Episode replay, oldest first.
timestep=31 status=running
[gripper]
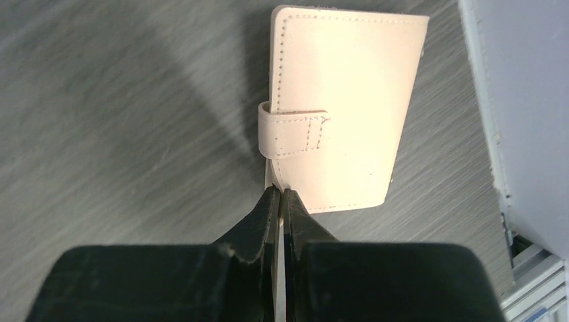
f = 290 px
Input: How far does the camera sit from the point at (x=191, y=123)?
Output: 14.3 cm
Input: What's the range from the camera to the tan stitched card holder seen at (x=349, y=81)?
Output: 13.4 cm
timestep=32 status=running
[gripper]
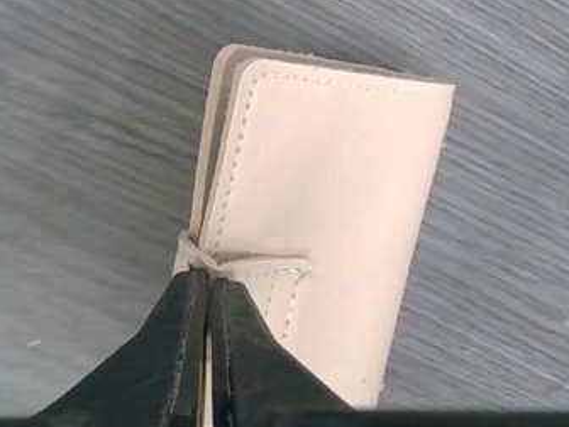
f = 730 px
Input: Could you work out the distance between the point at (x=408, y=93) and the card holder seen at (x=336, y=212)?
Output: 3.3 cm
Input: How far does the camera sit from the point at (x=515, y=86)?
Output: 22.3 cm
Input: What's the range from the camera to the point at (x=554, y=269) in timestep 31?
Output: 30.4 cm
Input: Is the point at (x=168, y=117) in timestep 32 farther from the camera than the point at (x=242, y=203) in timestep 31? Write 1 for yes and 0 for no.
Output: 1
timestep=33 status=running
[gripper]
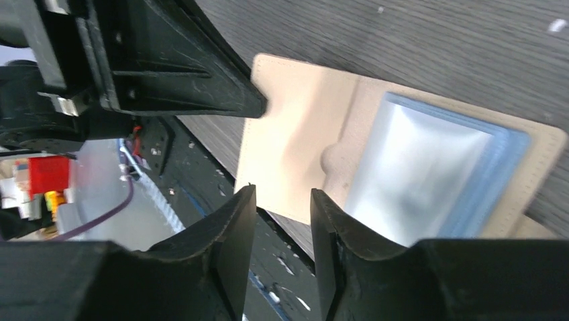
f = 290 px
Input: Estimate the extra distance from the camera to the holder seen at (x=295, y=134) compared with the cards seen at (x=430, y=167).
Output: 2.5 cm
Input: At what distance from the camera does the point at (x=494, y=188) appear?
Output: 13.6 cm
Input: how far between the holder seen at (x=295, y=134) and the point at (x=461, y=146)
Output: 8.9 cm
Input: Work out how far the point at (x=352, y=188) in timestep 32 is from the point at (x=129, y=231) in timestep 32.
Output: 7.3 cm
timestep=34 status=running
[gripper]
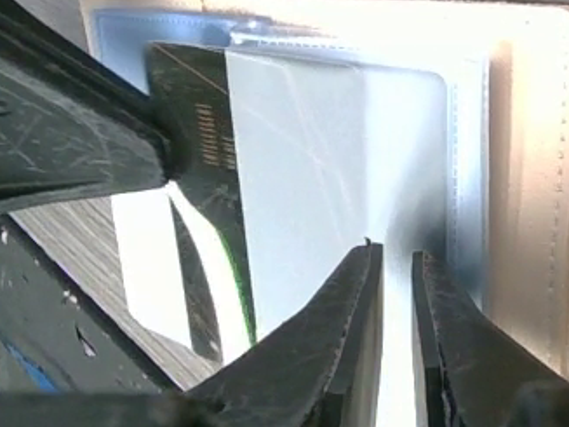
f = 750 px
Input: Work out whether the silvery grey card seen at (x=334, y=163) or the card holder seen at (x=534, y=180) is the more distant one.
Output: the silvery grey card
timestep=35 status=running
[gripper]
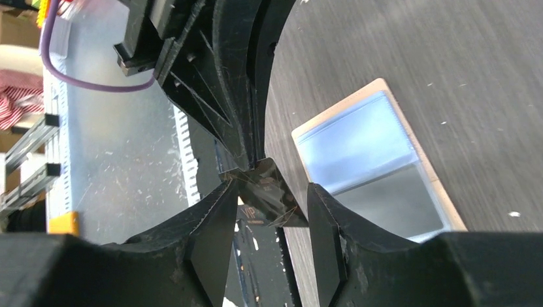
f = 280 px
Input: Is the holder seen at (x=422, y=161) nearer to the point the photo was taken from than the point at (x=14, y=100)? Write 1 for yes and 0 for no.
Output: 1
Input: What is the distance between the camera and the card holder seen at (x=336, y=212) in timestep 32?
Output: 16.6 cm
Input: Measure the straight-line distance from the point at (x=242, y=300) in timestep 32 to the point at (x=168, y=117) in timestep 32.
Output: 9.1 cm
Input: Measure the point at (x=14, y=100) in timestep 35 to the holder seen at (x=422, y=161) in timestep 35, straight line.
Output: 162.4 cm
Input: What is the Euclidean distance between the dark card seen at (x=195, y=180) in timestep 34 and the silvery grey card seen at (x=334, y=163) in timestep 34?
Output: 4.7 cm
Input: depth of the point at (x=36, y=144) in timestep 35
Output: 67.3 cm
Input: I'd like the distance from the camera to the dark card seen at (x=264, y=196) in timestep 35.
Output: 17.8 cm
